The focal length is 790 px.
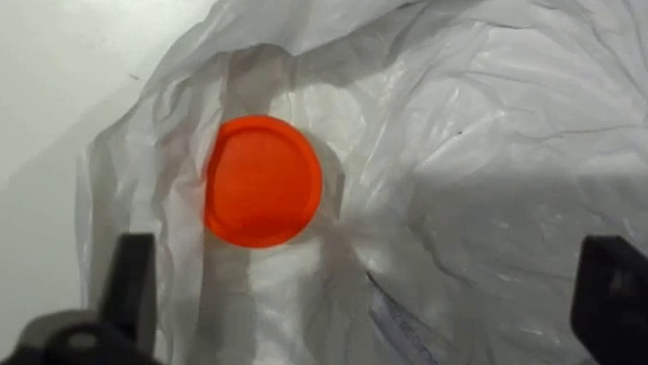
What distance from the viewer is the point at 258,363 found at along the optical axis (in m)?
0.363

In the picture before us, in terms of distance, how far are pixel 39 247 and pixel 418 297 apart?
6.86 inches

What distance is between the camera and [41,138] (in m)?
0.349

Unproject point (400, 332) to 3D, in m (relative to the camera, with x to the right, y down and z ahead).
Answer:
(0.033, 0.066, 0.361)

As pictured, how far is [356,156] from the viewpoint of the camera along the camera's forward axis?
350mm

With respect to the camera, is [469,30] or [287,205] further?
[469,30]

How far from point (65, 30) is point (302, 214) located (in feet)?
0.457

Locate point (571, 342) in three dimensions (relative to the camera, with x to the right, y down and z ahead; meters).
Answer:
(0.106, 0.069, 0.364)

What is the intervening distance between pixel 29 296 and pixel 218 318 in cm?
9.1

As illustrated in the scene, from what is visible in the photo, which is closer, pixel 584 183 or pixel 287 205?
pixel 287 205

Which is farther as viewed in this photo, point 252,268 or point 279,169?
point 252,268

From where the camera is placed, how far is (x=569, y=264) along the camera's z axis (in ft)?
1.191

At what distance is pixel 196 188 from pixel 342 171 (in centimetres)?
8.3

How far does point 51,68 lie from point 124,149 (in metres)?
0.111

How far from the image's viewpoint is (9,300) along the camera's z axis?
1.186ft

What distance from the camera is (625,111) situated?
35.2cm

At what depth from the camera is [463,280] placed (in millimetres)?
359

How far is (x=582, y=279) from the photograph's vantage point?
0.166 m

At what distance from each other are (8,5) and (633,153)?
0.916ft

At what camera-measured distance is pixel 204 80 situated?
0.865 ft

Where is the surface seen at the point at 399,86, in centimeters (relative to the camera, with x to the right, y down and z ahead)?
(3.1, -4.1, 34.7)
